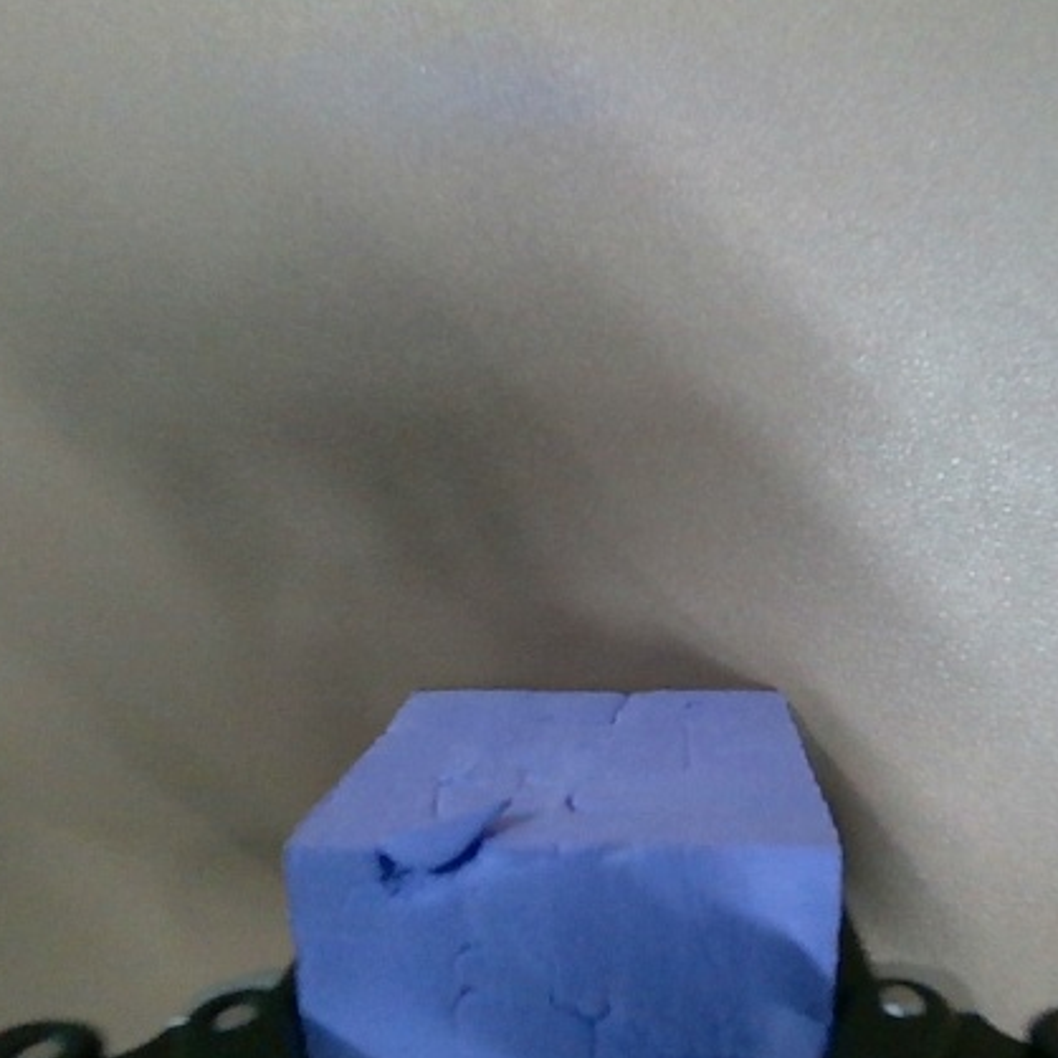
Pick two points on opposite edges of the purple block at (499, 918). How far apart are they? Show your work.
True span ≈ 6.0 cm
Endpoints: (292, 918), (839, 918)
Span in pixels = 839 − 292 = 547 px
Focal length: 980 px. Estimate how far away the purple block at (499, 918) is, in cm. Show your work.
Distance = focal length × true span ÷ span in pixels = 980 × 6.0 ÷ 547 = 10.7 cm
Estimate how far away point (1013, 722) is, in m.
0.16
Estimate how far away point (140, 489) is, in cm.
16.5
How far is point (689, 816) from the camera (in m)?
0.11
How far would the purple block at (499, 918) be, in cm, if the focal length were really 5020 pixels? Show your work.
Distance = focal length × true span ÷ span in pixels = 5020 × 6.0 ÷ 547 = 55.1 cm
